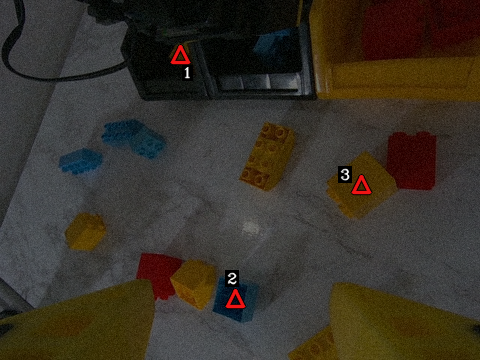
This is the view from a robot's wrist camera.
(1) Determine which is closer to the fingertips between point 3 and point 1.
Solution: point 3
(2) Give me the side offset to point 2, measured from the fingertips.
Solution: left 0.6cm
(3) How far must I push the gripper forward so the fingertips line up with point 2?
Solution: 12.9cm
